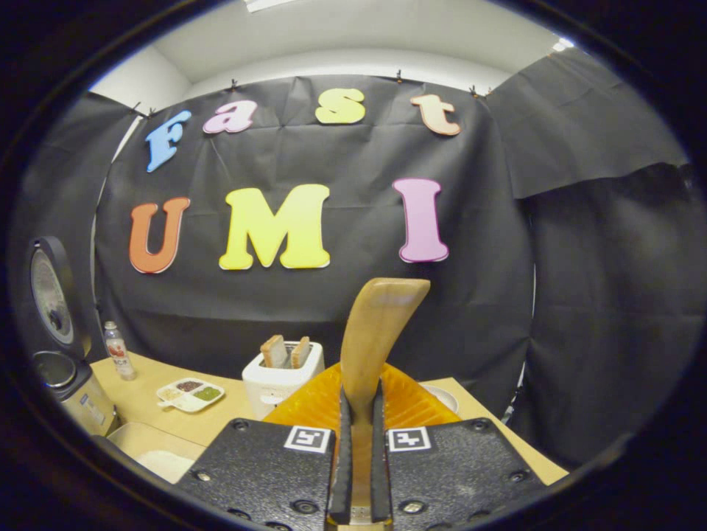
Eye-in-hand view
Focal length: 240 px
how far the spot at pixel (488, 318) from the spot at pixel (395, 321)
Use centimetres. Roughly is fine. Close to 82 centimetres.
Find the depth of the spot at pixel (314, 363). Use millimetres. 418 millimetres from the camera.
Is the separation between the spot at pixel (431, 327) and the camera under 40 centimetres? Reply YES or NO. NO
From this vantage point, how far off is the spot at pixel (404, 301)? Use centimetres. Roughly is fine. 9 centimetres from the camera.
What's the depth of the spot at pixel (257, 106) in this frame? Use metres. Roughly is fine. 0.77 metres.
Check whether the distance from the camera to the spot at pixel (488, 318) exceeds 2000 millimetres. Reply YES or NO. NO
